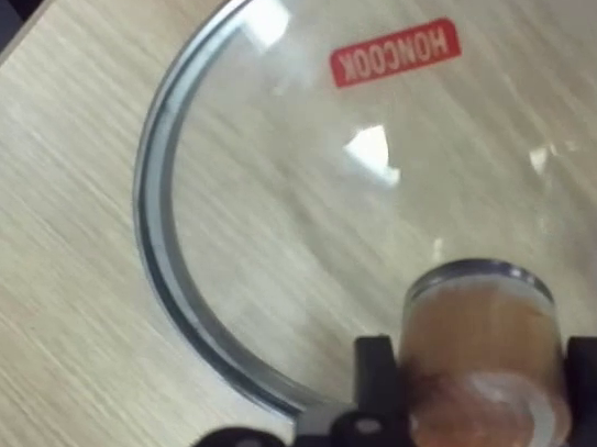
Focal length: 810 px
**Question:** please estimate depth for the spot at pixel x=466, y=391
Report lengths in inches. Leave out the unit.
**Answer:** 5.7

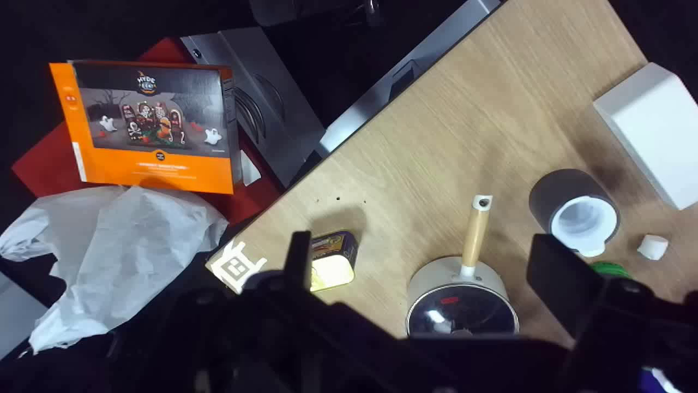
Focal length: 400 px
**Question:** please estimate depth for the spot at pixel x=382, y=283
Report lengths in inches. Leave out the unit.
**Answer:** 28.5

